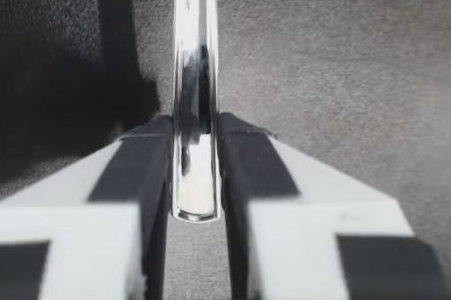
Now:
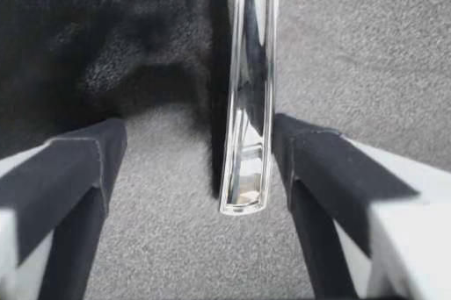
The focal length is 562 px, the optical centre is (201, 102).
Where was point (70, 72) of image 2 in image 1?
[68, 71]
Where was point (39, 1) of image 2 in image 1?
[39, 9]
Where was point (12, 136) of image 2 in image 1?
[18, 133]
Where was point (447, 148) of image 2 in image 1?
[396, 130]
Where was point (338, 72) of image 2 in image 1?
[296, 64]
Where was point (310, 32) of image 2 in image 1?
[268, 29]
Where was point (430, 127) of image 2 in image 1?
[378, 111]
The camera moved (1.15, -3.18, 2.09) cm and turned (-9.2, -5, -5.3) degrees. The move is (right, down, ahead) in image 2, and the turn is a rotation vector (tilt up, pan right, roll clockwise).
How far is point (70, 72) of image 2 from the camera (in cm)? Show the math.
Same point in image 1: (68, 71)
Lens distortion: small
Corrected for the turn = (68, 71) rotated by (9.2, 5, 5.3) degrees = (124, -30)
Disparity in y = -30 - 72 = -102 px
Pixels from centre = -30 - 102 = -132 px
Depth = (focal length × move down - pixels from centre × move ahead) / disparity = (562 × (-3.18) - (-132) × 2.09) / (-102) = (-1787.16 - (-275.88)) / (-102) = -1511.28 / (-102) = 14.8 cm
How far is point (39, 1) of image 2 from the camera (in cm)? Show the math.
Same point in image 1: (39, 9)
Lens distortion: small
Corrected for the turn = (39, 9) rotated by (9.2, 5, 5.3) degrees = (99, -97)
Disparity in y = -97 - 1 = -98 px
Pixels from centre = -97 - 102 = -199 px
Depth = (focal length × move down - pixels from centre × move ahead) / disparity = (562 × (-3.18) - (-199) × 2.09) / (-98) = (-1787.16 - (-415.91)) / (-98) = -1371.25 / (-98) = 14.0 cm
